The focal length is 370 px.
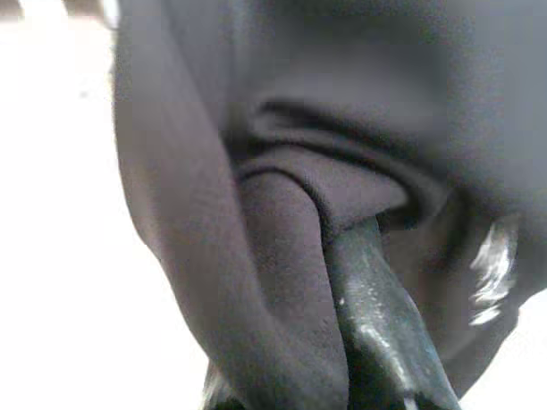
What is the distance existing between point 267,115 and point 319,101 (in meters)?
0.010

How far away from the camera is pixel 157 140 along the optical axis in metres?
0.061

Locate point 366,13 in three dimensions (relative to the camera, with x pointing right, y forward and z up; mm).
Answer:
(17, 65, 35)

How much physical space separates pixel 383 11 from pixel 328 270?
0.154 feet

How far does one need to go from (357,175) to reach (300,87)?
20mm

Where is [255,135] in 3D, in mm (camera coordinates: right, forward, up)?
(-3, 69, 13)

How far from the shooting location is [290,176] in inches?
2.49

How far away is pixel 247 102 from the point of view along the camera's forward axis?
2.72 inches

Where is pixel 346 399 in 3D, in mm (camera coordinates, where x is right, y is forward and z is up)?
(10, 50, -27)

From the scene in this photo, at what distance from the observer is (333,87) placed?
0.069 metres

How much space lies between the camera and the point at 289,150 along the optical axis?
0.067 metres

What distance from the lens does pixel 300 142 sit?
0.227 ft

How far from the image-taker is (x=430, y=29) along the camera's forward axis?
65 millimetres

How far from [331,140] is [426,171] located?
0.071 feet

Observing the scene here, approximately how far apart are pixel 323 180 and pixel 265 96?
0.79 inches

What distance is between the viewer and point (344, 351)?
0.056 meters

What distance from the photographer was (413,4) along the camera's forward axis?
0.063 m
